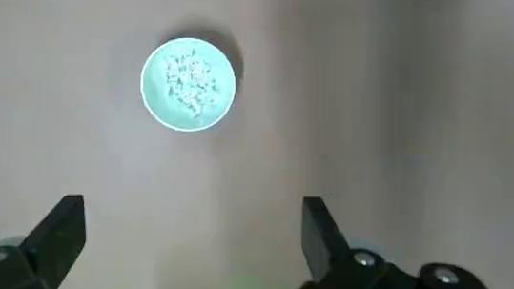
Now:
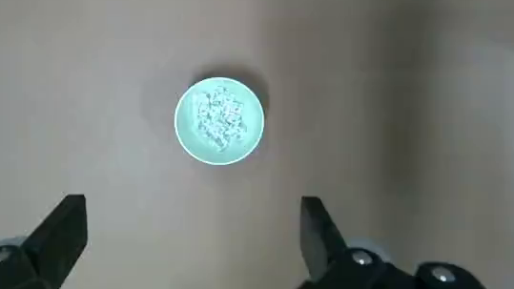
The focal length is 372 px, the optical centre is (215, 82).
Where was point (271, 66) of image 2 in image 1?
[240, 22]
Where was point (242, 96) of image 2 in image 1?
[212, 58]
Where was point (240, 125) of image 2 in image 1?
[213, 88]
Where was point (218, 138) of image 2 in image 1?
[191, 104]
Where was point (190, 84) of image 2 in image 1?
[154, 48]
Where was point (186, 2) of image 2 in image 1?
out of view
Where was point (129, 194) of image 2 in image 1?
[107, 169]
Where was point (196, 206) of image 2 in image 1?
[177, 176]
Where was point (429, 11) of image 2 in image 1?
out of view
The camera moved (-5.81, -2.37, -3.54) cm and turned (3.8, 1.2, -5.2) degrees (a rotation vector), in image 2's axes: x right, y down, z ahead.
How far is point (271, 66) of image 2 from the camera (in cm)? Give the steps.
Same point in image 1: (240, 22)
Lens distortion: small
Corrected for the turn = (240, 22) rotated by (-3.8, -1.2, 5.2) degrees = (236, 49)
Disparity in x = 236 - 271 = -35 px
Pixels from centre = 236 - 215 = 21 px
Depth = (focal length * move right - pixels from centre * move ahead) / disparity = (372 * (-5.81) - 21 * (-3.54)) / (-35) = (-2161.32 - (-74.34)) / (-35) = -2086.98 / (-35) = 59.6 cm
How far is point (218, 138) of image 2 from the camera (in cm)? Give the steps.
Same point in image 1: (191, 104)
Lens distortion: small
Corrected for the turn = (191, 104) rotated by (-3.8, -1.2, 5.2) degrees = (180, 126)
Disparity in x = 180 - 218 = -38 px
Pixels from centre = 180 - 215 = -35 px
Depth = (focal length * move right - pixels from centre * move ahead) / disparity = (372 * (-5.81) - (-35) * (-3.54)) / (-38) = (-2161.32 - 123.9) / (-38) = -2285.22 / (-38) = 60.1 cm
